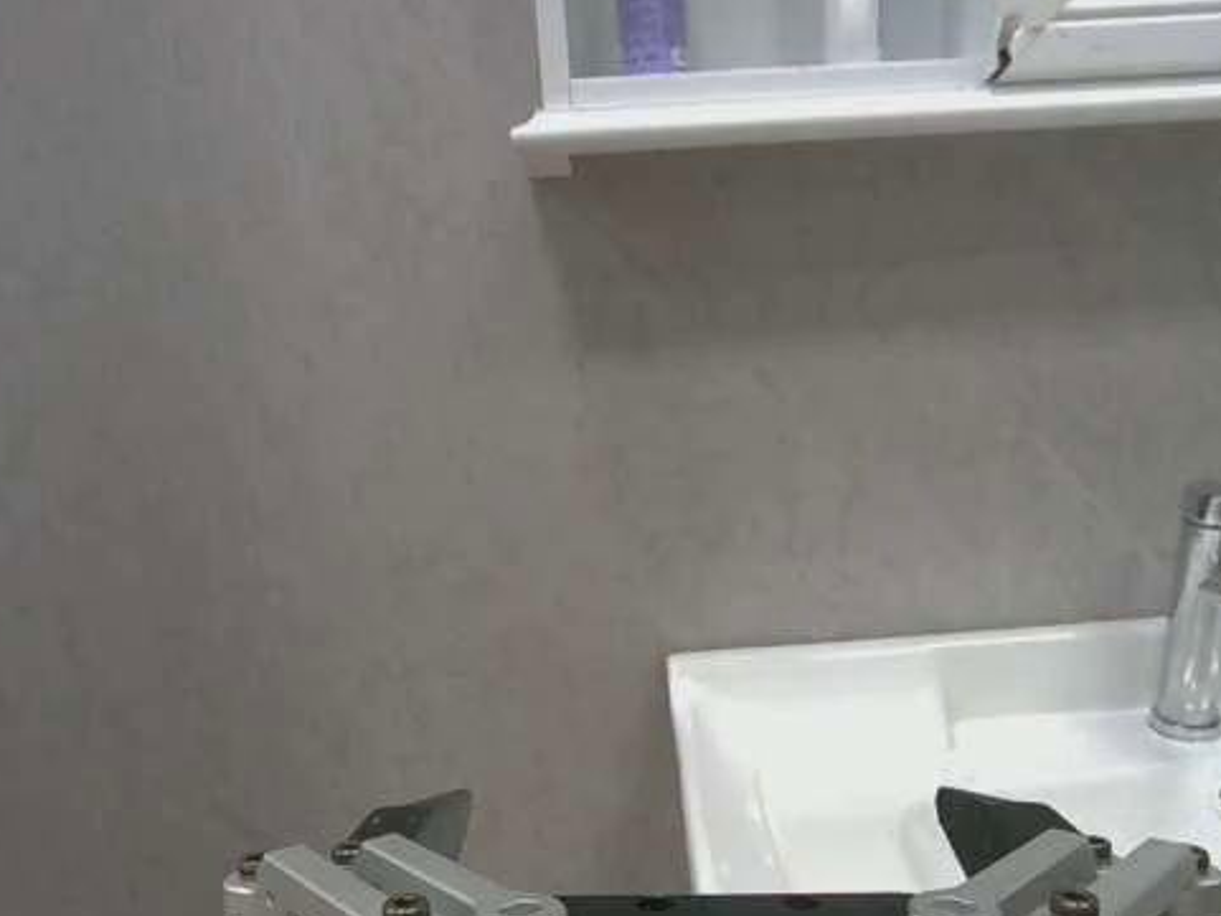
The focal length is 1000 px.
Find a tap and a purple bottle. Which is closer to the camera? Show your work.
Tap: at (1217, 508), depth ~ 69.9 cm
Purple bottle: at (646, 8), depth ~ 62.1 cm
Compare the depths: 62.1 < 69.9
Closer to the camera: purple bottle
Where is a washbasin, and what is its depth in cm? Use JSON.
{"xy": [816, 749], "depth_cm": 75.5}
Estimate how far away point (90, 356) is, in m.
0.73
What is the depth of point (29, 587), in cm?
77.2
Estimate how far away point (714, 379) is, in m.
0.75
